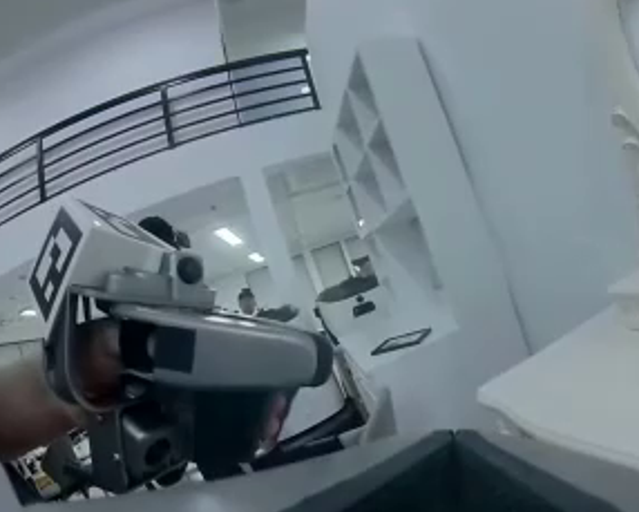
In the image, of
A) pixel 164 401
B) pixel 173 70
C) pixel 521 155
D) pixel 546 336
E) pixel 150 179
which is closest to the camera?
pixel 164 401

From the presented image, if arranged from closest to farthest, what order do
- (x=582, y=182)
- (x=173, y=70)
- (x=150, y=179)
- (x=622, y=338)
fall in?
(x=622, y=338), (x=582, y=182), (x=150, y=179), (x=173, y=70)

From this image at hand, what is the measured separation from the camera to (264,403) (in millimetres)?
168

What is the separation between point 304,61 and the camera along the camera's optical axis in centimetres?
364.3

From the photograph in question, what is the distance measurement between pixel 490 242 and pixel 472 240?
2.93 inches

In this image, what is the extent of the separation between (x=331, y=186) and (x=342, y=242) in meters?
0.705

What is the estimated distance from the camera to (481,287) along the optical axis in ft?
3.620

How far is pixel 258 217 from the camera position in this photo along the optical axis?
3346mm

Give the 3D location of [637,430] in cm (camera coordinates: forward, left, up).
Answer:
(22.9, -32.7, -20.0)

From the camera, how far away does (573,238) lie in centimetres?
71.6

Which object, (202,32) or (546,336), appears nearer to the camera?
(546,336)

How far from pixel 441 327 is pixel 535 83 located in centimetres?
88.9

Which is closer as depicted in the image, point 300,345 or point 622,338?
point 300,345

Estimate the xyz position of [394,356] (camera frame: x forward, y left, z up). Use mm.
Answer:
(1110, -239, -343)

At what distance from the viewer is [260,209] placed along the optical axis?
3.358 metres

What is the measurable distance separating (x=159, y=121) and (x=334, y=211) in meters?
2.148

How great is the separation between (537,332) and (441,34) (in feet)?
3.793

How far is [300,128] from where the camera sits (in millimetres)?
3456

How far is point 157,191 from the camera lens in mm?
3394

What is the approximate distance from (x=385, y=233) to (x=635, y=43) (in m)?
1.481

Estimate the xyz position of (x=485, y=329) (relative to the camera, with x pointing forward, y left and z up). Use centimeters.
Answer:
(108.3, -57.6, -27.1)

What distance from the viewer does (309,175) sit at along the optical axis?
385.8 centimetres

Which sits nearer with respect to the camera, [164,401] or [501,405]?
[164,401]
